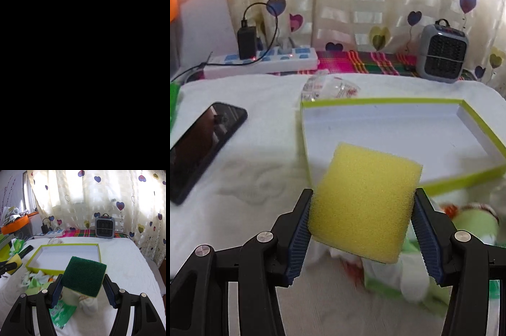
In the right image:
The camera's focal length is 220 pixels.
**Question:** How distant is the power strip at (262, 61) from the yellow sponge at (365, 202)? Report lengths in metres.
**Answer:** Approximately 0.410 m

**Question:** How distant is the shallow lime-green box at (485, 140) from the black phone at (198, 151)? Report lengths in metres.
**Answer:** Approximately 0.416 m

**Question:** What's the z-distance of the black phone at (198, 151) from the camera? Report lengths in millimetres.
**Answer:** Approximately 220 mm

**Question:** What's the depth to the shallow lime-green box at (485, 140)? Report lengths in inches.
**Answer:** Approximately 12.6 in

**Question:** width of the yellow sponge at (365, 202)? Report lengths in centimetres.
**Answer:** Approximately 5.0 cm

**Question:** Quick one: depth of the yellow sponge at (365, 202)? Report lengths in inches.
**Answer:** Approximately 4.2 in

